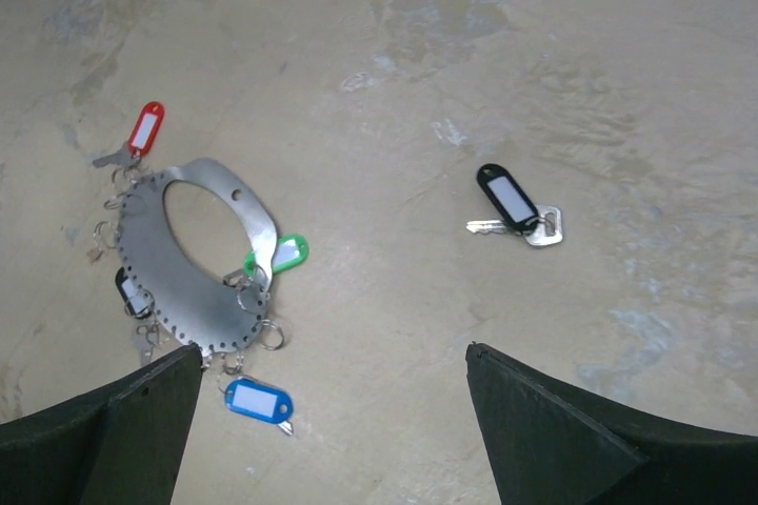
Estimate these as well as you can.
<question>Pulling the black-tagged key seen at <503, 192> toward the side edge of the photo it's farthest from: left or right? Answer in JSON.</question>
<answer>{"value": "left"}</answer>
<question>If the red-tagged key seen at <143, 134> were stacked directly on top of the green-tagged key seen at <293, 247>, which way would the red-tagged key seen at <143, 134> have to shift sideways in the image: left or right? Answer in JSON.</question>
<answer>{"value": "right"}</answer>
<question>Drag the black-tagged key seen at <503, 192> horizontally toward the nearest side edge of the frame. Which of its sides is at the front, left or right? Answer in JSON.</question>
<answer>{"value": "right"}</answer>
